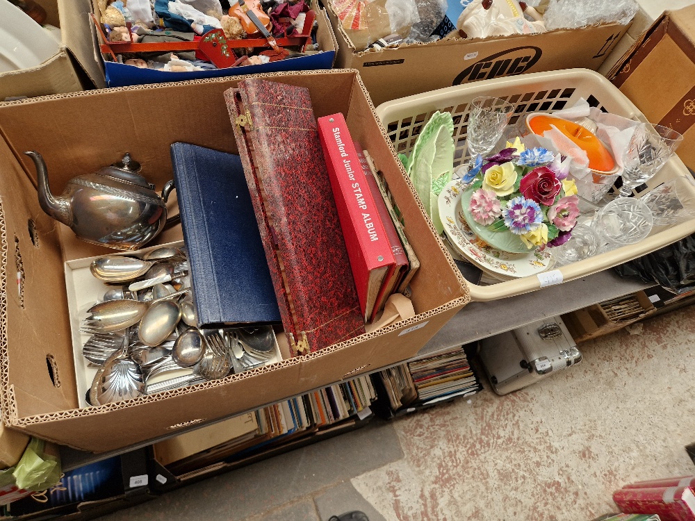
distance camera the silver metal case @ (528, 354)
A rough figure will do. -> Approximately 124 cm.
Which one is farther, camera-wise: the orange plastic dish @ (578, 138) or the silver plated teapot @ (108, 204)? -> My answer is the orange plastic dish.
